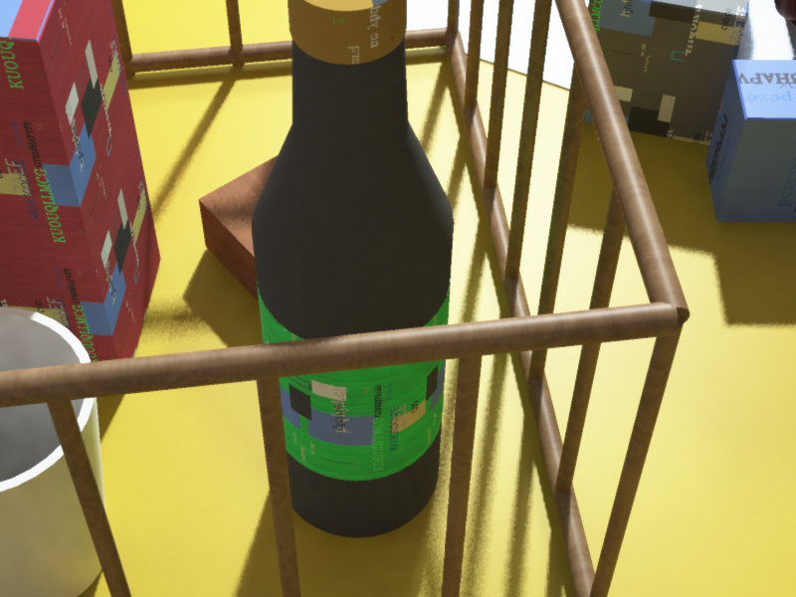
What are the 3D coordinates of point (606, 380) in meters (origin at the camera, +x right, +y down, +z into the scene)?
(0.082, 0.032, 0.552)

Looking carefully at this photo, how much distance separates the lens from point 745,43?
0.673m

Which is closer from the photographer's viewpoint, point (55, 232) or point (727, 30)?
point (55, 232)

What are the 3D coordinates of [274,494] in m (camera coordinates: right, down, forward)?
(-0.034, 0.054, 0.385)

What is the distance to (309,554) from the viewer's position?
1.653 ft

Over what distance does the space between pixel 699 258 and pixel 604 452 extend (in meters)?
0.107

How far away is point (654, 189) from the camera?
2.018ft

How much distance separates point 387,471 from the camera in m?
0.474

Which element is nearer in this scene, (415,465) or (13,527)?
(13,527)

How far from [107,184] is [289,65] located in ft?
0.620

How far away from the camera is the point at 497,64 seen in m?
0.545

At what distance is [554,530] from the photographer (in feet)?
1.676

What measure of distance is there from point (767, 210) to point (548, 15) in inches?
7.08

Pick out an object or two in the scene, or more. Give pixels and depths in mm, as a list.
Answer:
- bottle [354,269]: 393 mm

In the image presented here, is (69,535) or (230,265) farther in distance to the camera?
(230,265)

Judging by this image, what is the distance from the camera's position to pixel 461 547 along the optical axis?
0.425 metres

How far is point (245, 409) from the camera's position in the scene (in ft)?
1.779

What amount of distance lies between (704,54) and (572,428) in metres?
0.199
